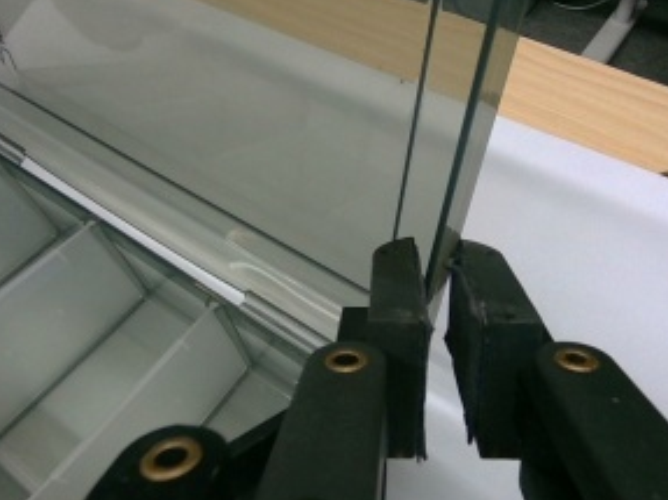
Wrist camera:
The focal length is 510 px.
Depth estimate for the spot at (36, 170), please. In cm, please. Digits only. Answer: 17.2
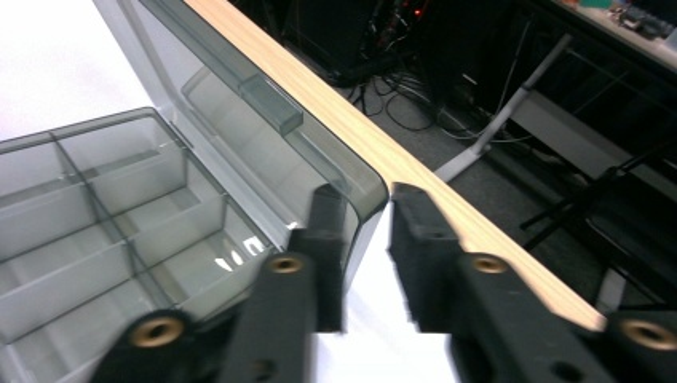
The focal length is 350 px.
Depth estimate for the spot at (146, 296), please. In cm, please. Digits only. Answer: 20.8
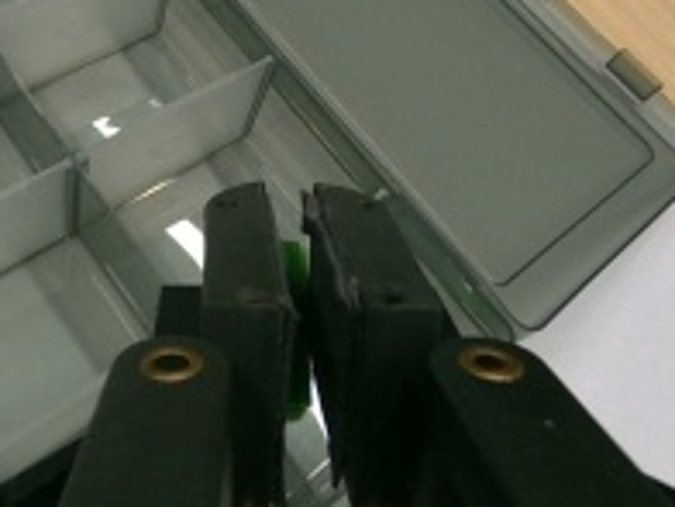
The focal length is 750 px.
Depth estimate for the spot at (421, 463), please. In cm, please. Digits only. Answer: 7.8
